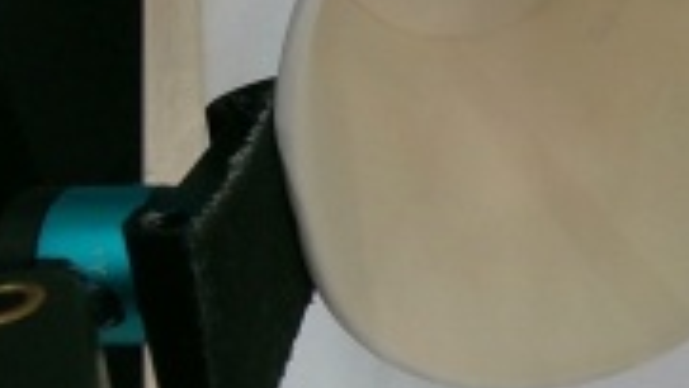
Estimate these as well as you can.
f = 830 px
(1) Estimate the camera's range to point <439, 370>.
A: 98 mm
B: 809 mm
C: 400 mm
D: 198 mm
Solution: A
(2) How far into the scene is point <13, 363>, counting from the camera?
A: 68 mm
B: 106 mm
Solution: A
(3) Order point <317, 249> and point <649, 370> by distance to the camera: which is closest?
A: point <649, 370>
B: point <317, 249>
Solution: B
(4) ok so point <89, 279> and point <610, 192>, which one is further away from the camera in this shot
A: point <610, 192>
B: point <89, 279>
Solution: A
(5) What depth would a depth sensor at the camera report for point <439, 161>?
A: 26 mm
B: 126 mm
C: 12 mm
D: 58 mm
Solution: B
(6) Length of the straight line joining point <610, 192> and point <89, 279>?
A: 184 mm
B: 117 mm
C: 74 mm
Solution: C
